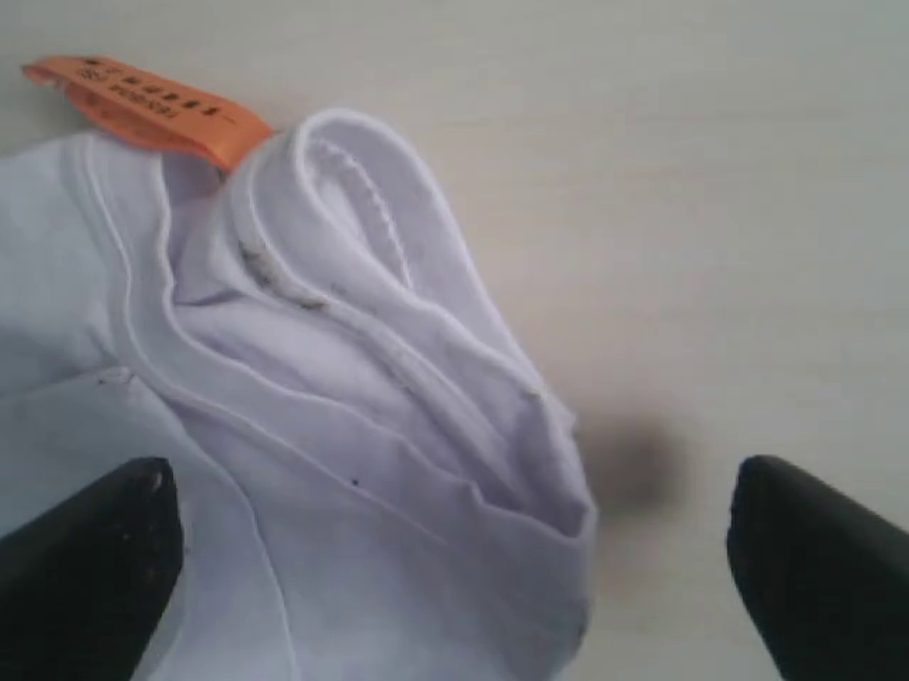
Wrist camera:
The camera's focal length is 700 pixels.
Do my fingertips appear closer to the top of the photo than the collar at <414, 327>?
No
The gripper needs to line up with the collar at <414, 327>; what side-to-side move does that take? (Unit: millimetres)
9 millimeters to the left
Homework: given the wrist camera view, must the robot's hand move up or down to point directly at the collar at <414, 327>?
Up
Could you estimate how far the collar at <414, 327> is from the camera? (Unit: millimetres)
129 millimeters
